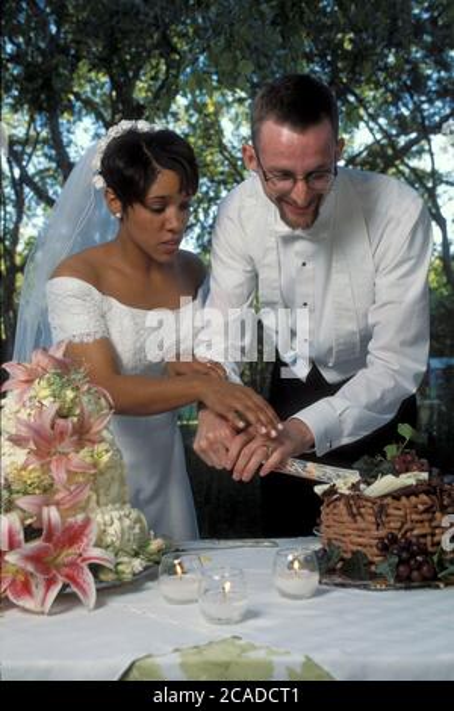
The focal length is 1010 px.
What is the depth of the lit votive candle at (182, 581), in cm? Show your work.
Edges: (179, 553), (179, 604)
Physical span: about 8.1 cm
Span in the image = 604 - 553 = 51 px
Distance = focal length * physical span / span in the image = 1010 * 8.1 / 51 = 160.4 cm
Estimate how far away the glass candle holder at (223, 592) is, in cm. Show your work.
Edges: (223, 568), (223, 624)
Physical span: about 8.2 cm
Span in the image = 624 - 568 = 56 px
Distance = focal length * physical span / span in the image = 1010 * 8.2 / 56 = 147.9 cm
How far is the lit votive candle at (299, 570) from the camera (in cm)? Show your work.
Edges: (296, 547), (296, 599)
Physical span: about 8.2 cm
Span in the image = 599 - 547 = 52 px
Distance = focal length * physical span / span in the image = 1010 * 8.2 / 52 = 159.3 cm
